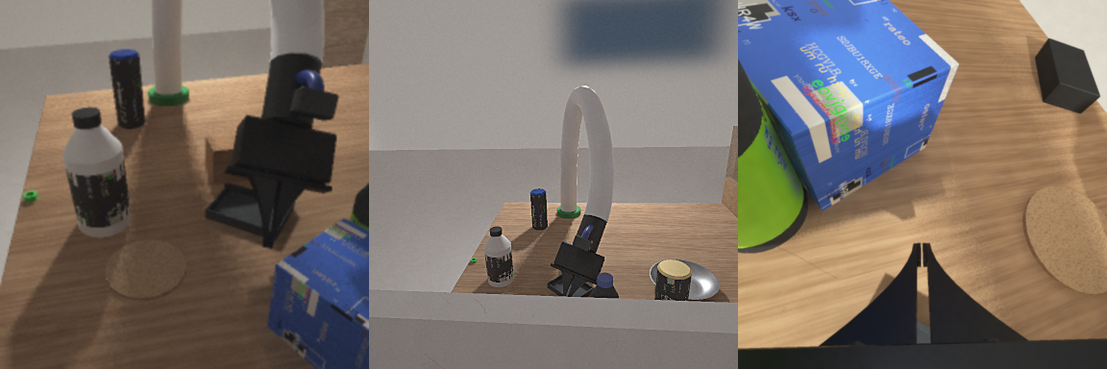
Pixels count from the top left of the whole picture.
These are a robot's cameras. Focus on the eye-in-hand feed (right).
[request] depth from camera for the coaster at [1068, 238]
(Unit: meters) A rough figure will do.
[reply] 0.18 meters
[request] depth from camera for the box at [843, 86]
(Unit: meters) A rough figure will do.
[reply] 0.10 meters
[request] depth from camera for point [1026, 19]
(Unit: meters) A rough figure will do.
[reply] 0.35 meters
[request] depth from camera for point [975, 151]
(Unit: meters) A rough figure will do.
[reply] 0.21 meters
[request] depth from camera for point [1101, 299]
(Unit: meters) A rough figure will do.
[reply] 0.17 meters
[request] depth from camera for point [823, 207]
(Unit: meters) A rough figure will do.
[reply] 0.15 meters
